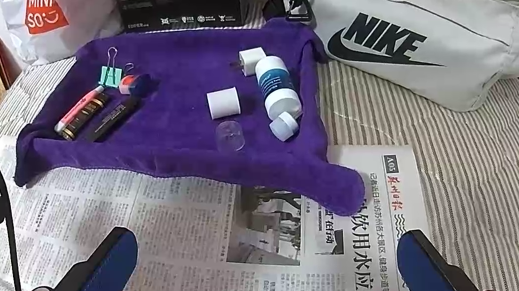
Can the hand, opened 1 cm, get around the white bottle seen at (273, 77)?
nope
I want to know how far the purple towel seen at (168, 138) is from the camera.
approx. 31.7 cm
